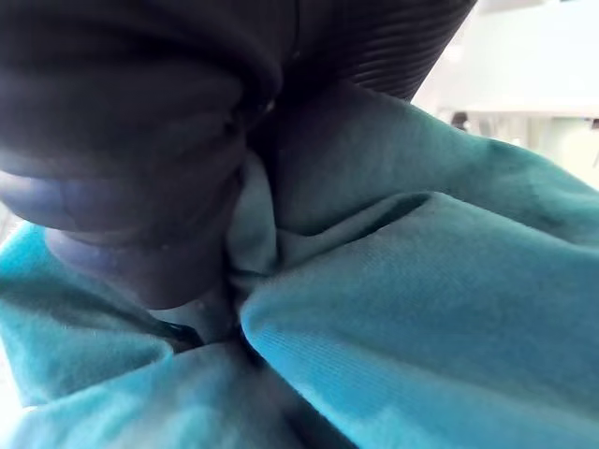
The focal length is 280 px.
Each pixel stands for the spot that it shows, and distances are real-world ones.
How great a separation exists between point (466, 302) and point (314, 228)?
0.125ft

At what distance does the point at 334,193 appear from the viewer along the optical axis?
76 millimetres

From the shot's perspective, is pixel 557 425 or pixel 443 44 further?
pixel 443 44

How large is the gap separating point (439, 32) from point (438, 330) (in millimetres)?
84

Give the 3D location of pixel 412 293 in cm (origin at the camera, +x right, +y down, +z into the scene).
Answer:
(2.7, 1.2, 6.2)

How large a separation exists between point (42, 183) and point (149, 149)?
0.02m

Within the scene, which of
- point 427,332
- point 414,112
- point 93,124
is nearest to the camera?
point 93,124

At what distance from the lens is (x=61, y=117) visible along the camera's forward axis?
0.113ft

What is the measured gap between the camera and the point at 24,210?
43 mm

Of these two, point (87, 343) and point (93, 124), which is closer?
point (93, 124)

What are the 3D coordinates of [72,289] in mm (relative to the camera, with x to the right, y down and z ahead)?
(-57, 14, 75)

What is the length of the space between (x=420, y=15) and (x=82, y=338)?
12.4 centimetres

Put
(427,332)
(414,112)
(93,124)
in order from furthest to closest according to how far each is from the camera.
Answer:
(414,112) → (427,332) → (93,124)

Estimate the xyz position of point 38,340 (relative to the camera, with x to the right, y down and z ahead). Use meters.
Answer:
(-0.065, 0.027, 0.073)

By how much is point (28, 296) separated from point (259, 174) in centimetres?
6.9

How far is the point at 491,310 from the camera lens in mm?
60

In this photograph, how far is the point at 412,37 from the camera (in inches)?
3.16

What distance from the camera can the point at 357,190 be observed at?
0.08 m

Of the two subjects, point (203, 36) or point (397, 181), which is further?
point (397, 181)

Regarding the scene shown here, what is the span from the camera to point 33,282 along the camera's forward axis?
2.91 inches

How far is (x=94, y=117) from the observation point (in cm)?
3.5

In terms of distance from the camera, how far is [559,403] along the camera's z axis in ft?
0.17

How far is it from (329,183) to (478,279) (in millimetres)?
41
